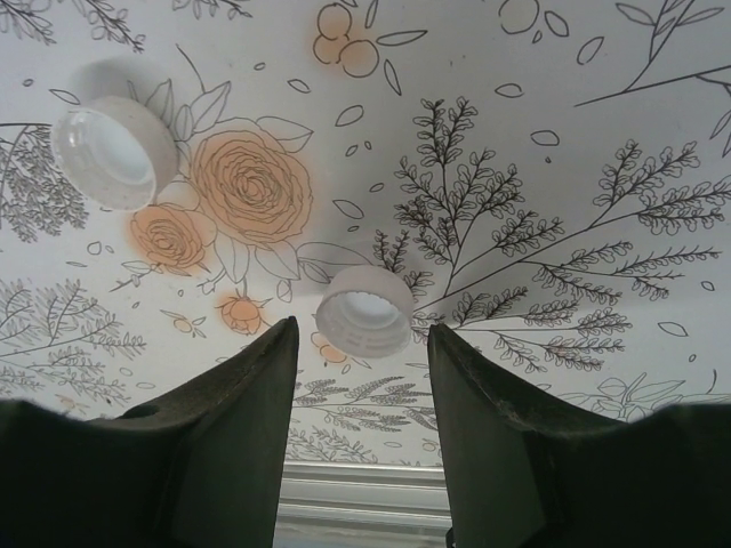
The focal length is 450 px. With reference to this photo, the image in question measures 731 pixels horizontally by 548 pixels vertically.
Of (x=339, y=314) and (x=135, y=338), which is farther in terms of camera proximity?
(x=135, y=338)

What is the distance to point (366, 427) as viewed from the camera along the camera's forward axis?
0.663 feet

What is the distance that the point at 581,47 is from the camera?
0.098m

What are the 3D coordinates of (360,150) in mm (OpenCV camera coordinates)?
(-2, -33, 123)

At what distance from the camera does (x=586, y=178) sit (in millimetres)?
115

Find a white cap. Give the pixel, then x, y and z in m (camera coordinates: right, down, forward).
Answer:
(366,309), at (-0.001, 0.013, 0.154)

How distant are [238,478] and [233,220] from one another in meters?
0.087

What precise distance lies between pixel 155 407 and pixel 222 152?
0.081 meters

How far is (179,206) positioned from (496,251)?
0.102 m

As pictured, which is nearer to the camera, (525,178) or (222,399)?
(222,399)

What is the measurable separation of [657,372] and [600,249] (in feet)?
0.185

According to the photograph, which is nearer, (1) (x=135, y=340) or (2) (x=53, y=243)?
(2) (x=53, y=243)

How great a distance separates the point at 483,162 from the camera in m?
0.118

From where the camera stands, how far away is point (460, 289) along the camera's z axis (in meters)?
0.144

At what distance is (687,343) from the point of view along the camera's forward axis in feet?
0.459

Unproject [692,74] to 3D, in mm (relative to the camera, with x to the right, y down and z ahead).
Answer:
(71, -43, 97)

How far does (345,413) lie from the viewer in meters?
0.198

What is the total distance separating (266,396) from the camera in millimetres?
101
